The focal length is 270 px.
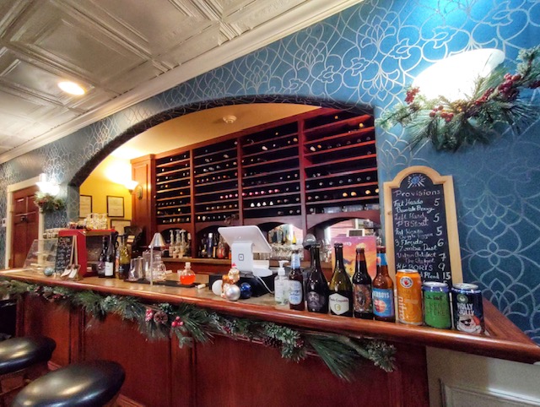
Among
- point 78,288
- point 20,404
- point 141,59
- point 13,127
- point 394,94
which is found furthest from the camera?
point 13,127

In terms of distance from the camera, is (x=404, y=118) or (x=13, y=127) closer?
(x=404, y=118)

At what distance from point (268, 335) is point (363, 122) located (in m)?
2.76

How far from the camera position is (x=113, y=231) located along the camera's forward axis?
2549 millimetres

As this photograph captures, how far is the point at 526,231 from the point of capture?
3.89ft

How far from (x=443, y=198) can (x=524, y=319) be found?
1.97ft

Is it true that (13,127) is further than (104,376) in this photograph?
Yes

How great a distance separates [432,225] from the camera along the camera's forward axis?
4.41 feet

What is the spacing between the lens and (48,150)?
3.76 metres

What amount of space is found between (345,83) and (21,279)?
9.82 ft

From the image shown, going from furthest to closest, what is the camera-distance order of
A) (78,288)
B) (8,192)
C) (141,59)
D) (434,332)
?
(8,192) > (141,59) > (78,288) > (434,332)

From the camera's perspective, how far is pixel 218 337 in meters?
1.44

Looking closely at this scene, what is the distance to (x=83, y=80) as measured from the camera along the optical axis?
2.50 meters

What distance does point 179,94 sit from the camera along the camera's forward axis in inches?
96.1

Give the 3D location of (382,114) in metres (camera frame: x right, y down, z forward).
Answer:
(0.61, -0.49, 1.50)

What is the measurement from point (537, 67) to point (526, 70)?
0.12 ft

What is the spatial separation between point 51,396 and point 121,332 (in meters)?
0.77

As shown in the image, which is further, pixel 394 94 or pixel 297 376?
pixel 394 94

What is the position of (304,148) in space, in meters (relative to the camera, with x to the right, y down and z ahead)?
(0.43, -0.70, 3.47)

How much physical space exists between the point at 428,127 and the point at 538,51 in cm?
45

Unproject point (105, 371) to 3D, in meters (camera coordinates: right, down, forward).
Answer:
(-0.76, 0.77, 1.26)

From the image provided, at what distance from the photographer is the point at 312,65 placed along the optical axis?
1.78 metres

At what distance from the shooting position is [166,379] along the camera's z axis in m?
1.58
